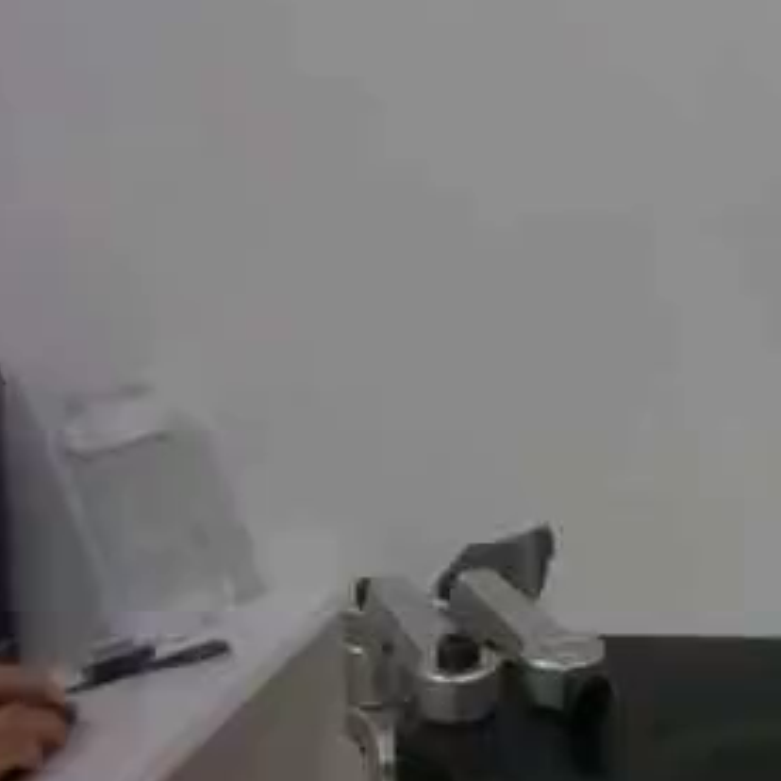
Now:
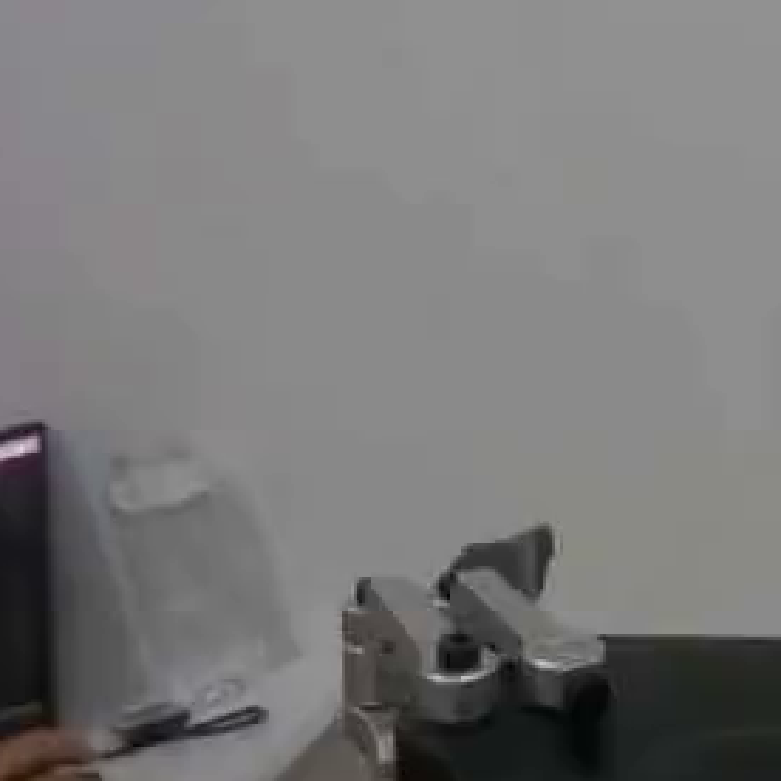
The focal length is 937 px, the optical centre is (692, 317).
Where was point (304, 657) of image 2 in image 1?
[270, 593]
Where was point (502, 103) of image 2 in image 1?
[455, 27]
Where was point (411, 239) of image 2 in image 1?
[366, 169]
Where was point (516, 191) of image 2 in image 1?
[472, 118]
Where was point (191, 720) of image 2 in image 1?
[155, 654]
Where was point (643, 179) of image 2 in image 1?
[601, 105]
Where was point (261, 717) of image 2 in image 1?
[224, 650]
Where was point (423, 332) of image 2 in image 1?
[380, 264]
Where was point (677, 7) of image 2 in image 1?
out of view
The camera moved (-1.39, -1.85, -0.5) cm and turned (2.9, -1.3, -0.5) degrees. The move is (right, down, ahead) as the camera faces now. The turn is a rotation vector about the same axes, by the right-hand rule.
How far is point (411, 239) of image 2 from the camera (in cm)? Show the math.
Same point in image 1: (366, 169)
Lens distortion: small
Corrected for the turn = (366, 169) rotated by (-2.9, 1.3, 0.5) degrees = (393, 215)
Disparity in y = 215 - 239 = -24 px
Pixels from centre = 215 - 317 = -102 px
Depth = (focal length × move down - pixels from centre × move ahead) / disparity = (937 × (-1.85) - (-102) × (-0.5)) / (-24) = (-1733.45 - 51) / (-24) = -1784.45 / (-24) = 74.4 cm
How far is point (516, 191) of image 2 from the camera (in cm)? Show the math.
Same point in image 1: (472, 118)
Lens distortion: small
Corrected for the turn = (472, 118) rotated by (-2.9, 1.3, 0.5) degrees = (498, 166)
Disparity in y = 166 - 191 = -25 px
Pixels from centre = 166 - 317 = -151 px
Depth = (focal length × move down - pixels from centre × move ahead) / disparity = (937 × (-1.85) - (-151) × (-0.5)) / (-25) = (-1733.45 - 75.5) / (-25) = -1808.95 / (-25) = 72.4 cm
